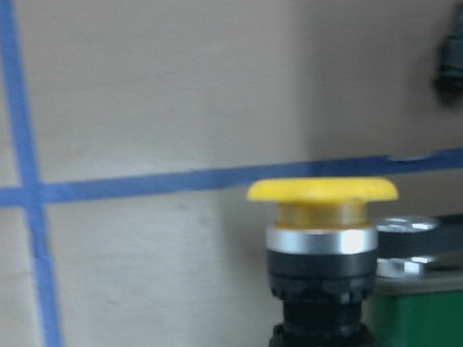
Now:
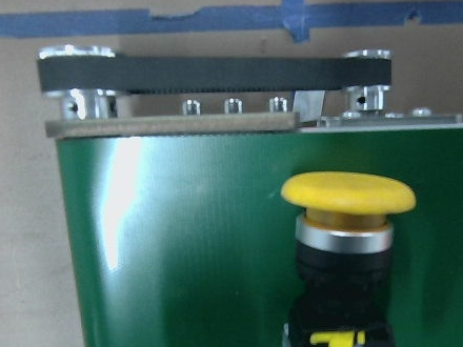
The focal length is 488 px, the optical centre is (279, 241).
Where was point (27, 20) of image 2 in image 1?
[288, 168]
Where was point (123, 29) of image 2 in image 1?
[366, 172]
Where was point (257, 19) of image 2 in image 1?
out of view
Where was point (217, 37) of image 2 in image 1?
[445, 174]
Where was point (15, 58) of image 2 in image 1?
hidden
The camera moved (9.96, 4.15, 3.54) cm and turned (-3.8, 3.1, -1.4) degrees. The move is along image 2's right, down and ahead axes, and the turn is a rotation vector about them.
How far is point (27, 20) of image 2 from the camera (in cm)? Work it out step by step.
Same point in image 1: (288, 168)
Lens distortion: small
Without the rotation = (288, 168) rotated by (3.8, -3.1, 1.4) degrees = (264, 134)
Shift in x = 264 − 27 = 237 px
Pixels from centre = 264 − 279 = -15 px
Depth = (focal length × move right − pixels from centre × move ahead) / shift = (488 × 9.96 − (-15) × 3.54) / 237 = (4860.48 − (-53.1)) / 237 = 4913.58 / 237 = 20.7 cm
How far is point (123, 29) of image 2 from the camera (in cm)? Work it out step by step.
Same point in image 1: (366, 172)
Lens distortion: small
Without the rotation = (366, 172) rotated by (3.8, -3.1, 1.4) degrees = (342, 141)
Shift in x = 342 − 123 = 219 px
Pixels from centre = 342 − 279 = 63 px
Depth = (focal length × move right − pixels from centre × move ahead) / shift = (488 × 9.96 − 63 × 3.54) / 219 = (4860.48 − 223.02) / 219 = 4637.46 / 219 = 21.2 cm
